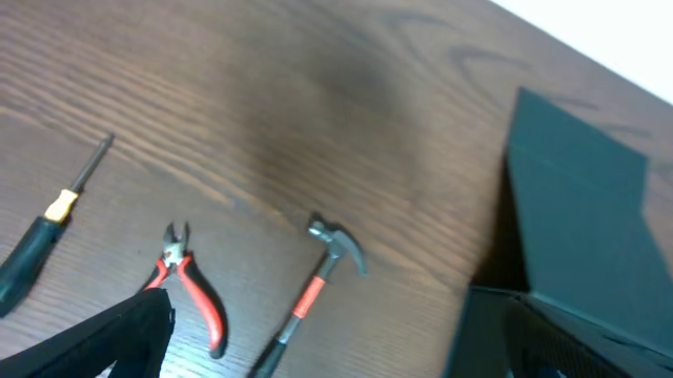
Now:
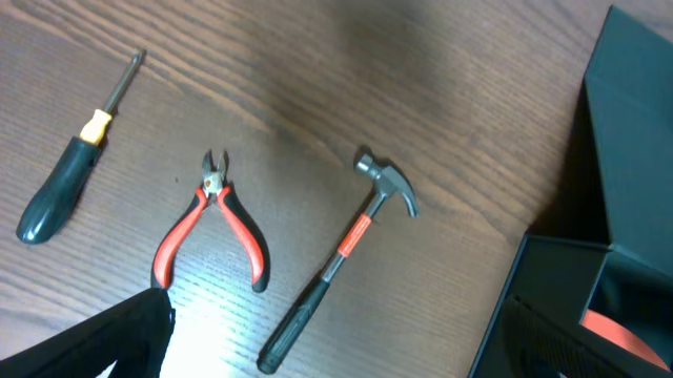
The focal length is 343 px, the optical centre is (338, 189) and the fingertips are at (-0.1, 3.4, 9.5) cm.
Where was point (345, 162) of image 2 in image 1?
[298, 227]
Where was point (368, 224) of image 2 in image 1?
[322, 285]
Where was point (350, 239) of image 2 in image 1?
[305, 301]
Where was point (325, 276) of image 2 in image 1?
[282, 338]
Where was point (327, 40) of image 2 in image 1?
[280, 120]
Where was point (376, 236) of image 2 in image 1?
[330, 296]
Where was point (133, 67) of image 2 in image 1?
[101, 149]
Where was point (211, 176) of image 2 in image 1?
[172, 247]
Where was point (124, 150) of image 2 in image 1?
[88, 225]
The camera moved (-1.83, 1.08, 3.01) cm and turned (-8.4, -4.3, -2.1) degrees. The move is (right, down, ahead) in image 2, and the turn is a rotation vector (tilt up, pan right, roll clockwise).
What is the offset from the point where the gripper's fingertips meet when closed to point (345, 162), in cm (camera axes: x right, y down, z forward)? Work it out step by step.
Same point in image 1: (298, 227)
Lens distortion: small
With the camera's turn undone = (298, 227) rotated by (8.4, 4.3, 2.1) degrees = (324, 175)
Shift in x = 324 - 345 = -21 px
Pixels from centre = 324 - 338 = -14 px
Depth = (focal length · move right - pixels from centre · move ahead) / shift = (343 · (-1.83) - (-14) · 3.01) / (-21) = (-627.69 - (-42.14)) / (-21) = -585.55 / (-21) = 27.9 cm
Right of the camera = (x - centre x) · depth / focal length = (345 - 338) · 27.9 / 343 = 0.6 cm
Down from the camera = (y - centre y) · depth / focal length = (162 - 189) · 27.9 / 343 = -2.2 cm
From the fingertips = (right, down, depth) - fingertips = (0.6, -2.2, 27.9) - (-0.1, 3.4, 9.5) = (0.7, -5.6, 18.4) cm
Is that point where the fingertips would close? no
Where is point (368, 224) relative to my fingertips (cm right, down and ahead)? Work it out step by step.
Same point in image 1: (322, 285)
Lens distortion: small
With the camera's turn undone = (322, 285) rotated by (8.4, 4.3, 2.1) degrees = (345, 232)
Shift in x = 345 - 368 = -23 px
Pixels from centre = 345 - 338 = 7 px
Depth = (focal length · move right - pixels from centre · move ahead) / shift = (343 · (-1.83) - 7 · 3.01) / (-23) = (-627.69 - 21.07) / (-23) = -648.76 / (-23) = 28.2 cm
Right of the camera = (x - centre x) · depth / focal length = (368 - 338) · 28.2 / 343 = 2.5 cm
Down from the camera = (y - centre y) · depth / focal length = (224 - 189) · 28.2 / 343 = 2.9 cm
From the fingertips = (right, down, depth) - fingertips = (2.5, 2.9, 28.2) - (-0.1, 3.4, 9.5) = (2.6, -0.5, 18.7) cm
Is that point where the fingertips would close? no
